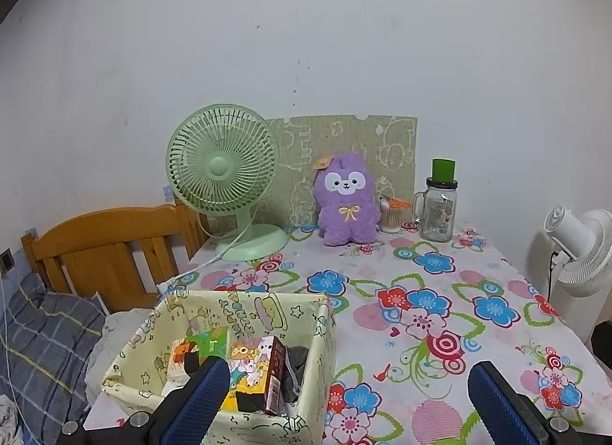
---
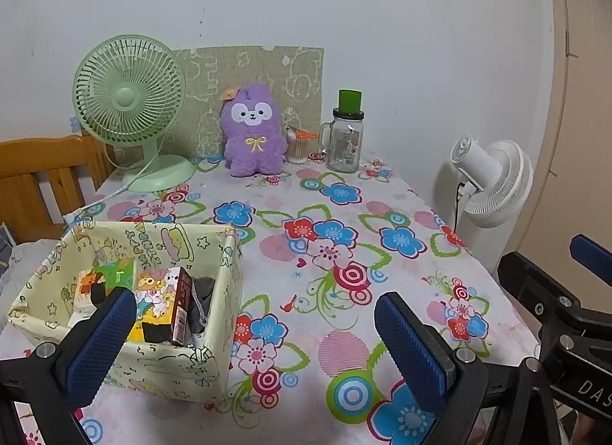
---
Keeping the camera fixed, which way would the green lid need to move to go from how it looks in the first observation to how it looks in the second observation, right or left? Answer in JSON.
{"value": "left"}
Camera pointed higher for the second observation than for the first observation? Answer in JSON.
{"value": "no"}
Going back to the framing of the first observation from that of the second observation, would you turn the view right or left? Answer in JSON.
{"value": "left"}
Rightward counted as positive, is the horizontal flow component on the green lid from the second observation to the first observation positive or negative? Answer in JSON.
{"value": "positive"}
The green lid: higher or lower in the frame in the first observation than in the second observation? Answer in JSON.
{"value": "lower"}
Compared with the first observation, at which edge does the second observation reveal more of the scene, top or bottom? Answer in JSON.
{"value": "bottom"}
